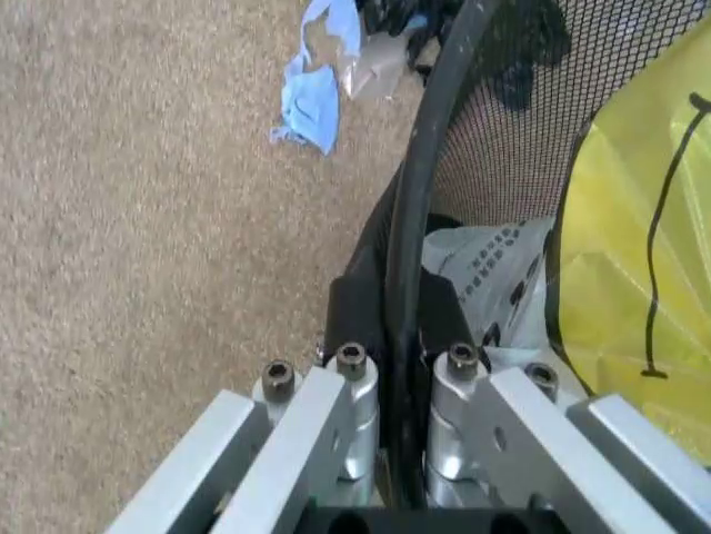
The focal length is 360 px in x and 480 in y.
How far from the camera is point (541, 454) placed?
6.3cm

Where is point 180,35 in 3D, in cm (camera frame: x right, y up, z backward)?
(-15.0, 15.1, -30.8)

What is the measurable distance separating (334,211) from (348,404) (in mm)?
270

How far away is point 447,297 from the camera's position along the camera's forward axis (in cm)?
11.1

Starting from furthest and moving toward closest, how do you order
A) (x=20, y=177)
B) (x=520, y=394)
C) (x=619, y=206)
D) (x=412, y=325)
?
(x=20, y=177) → (x=619, y=206) → (x=412, y=325) → (x=520, y=394)

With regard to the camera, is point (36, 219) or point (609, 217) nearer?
point (609, 217)

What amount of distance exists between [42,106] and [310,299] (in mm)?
245

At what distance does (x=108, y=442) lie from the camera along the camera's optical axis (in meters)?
0.293

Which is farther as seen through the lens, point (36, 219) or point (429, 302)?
point (36, 219)

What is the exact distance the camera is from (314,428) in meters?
0.070

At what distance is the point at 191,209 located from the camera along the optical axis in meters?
0.312

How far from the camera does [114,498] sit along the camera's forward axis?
0.294 m

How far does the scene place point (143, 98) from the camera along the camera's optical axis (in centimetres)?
30.2

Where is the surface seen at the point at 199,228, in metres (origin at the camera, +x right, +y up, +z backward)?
(-0.135, 0.026, -0.314)

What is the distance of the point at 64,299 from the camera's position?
0.287 m

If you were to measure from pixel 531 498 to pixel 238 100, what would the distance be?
1.055 ft

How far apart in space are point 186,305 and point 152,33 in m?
0.174

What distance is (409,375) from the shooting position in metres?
0.103

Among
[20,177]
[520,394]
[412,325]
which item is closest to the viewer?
[520,394]

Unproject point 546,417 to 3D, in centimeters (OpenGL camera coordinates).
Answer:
(3.6, -2.1, -6.8)

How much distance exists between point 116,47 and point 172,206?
10.7 centimetres

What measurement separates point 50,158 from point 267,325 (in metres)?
0.199

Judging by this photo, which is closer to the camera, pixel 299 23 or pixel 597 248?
pixel 597 248
